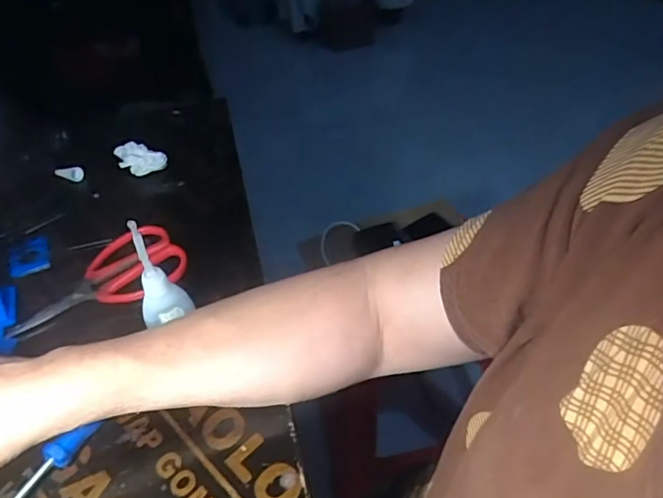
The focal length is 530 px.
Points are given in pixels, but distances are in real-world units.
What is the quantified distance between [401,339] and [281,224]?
5.354 ft

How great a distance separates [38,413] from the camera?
11.80 inches

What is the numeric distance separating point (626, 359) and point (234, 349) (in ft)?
0.700

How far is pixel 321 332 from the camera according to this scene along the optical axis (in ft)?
1.093

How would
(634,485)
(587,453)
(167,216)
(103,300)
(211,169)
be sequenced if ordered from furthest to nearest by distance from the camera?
(211,169) > (167,216) > (103,300) > (587,453) > (634,485)

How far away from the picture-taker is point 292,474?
31.9 cm

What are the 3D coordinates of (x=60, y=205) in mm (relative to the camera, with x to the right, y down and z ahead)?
(-267, -43, 523)

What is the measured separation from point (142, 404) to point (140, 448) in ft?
0.138

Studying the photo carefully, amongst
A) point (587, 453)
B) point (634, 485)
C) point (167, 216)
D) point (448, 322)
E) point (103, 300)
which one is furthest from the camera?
point (167, 216)

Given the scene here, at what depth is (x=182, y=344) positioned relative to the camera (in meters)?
0.326

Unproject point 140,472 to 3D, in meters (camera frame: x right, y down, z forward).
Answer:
(-0.120, 0.140, 0.330)

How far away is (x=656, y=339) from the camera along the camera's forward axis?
0.208 meters

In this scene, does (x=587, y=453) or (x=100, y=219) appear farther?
(x=100, y=219)

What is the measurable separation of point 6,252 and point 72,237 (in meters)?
0.058

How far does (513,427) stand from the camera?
0.886ft

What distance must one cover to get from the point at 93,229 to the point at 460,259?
35.2 cm

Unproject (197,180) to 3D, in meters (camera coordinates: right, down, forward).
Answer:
(-0.138, -0.071, 0.547)

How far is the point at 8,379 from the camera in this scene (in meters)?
0.304

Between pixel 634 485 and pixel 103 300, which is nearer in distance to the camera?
pixel 634 485

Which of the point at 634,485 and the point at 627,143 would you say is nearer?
the point at 634,485

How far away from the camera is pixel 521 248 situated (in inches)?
10.95

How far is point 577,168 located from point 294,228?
1802 mm

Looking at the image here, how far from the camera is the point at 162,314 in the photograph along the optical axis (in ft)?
1.247
